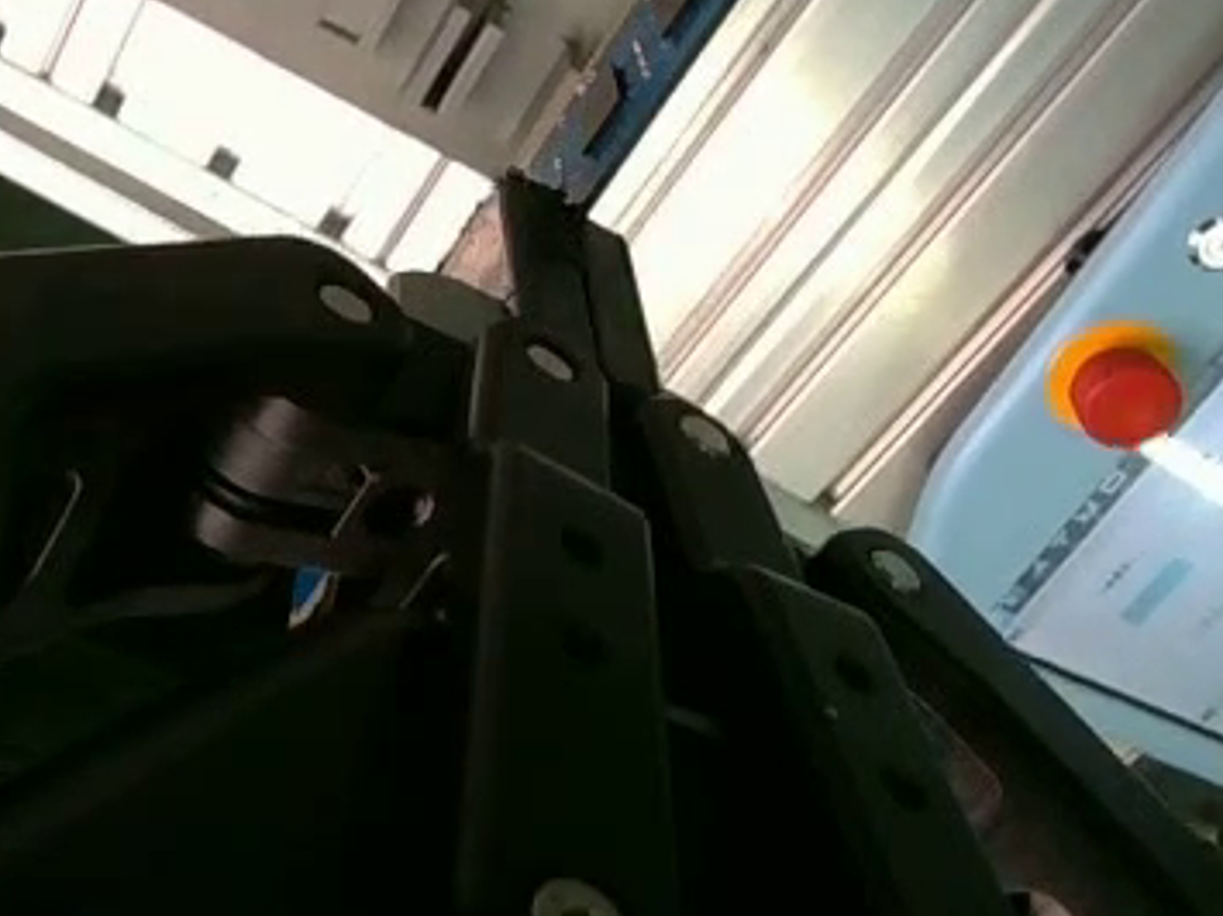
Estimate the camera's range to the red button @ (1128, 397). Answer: That's 39.2 cm.
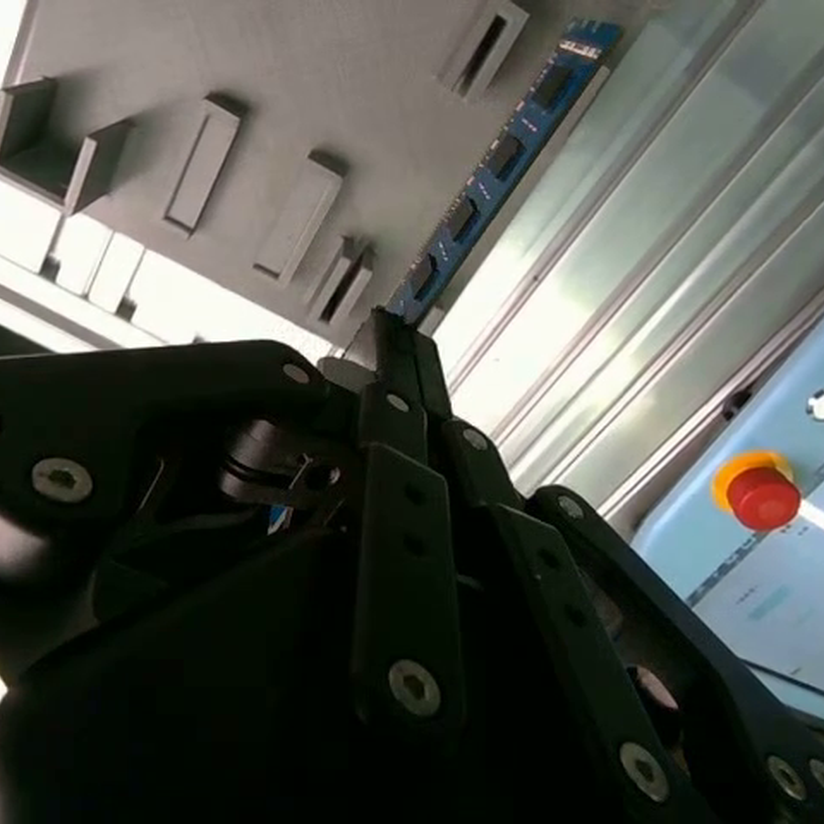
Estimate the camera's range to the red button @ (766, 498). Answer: That's 30.7 cm.
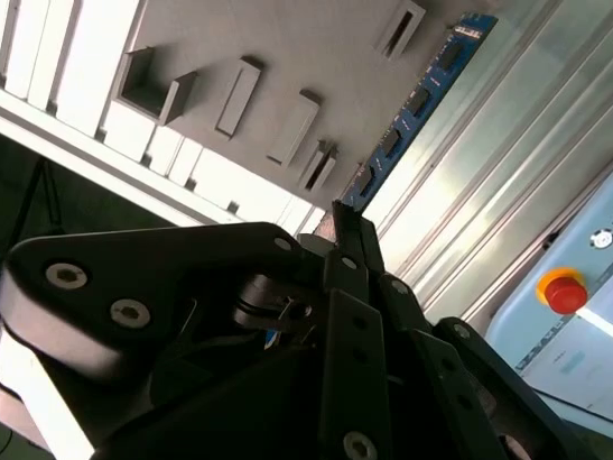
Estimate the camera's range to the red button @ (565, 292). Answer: That's 34.2 cm.
